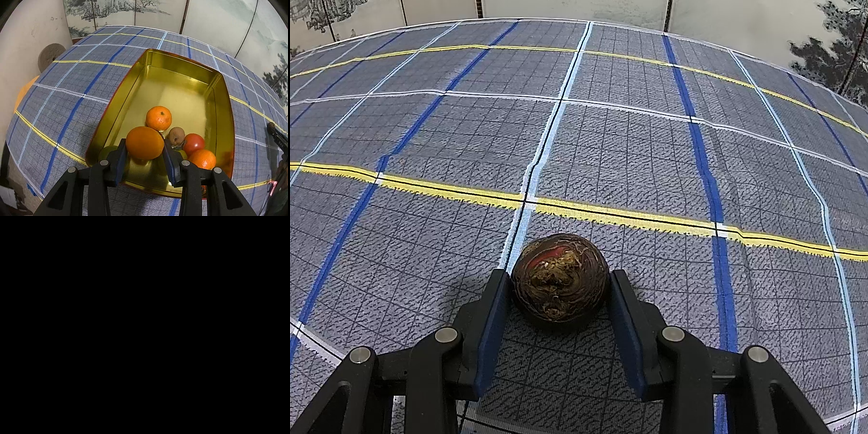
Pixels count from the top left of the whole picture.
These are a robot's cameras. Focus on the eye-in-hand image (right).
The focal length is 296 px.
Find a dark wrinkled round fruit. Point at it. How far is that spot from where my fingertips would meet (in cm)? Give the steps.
Where the fingertips would meet: at (557, 284), depth ≈ 12.9 cm
Dark wrinkled round fruit: at (559, 286), depth ≈ 10.3 cm
Ahead = object depth − fingertip depth = 10.3 − 12.9 = -2.6 cm
Right of the fingertips ≈ 0.0 cm
Down from the fingertips ≈ -0.7 cm
Straight-line distance = √(ahead² + right² + down²) = √((-2.6)² + 0.0² + (-0.7)²) = 2.7 cm
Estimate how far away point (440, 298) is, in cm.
12.2
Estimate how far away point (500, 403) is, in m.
0.095
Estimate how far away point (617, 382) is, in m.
0.100
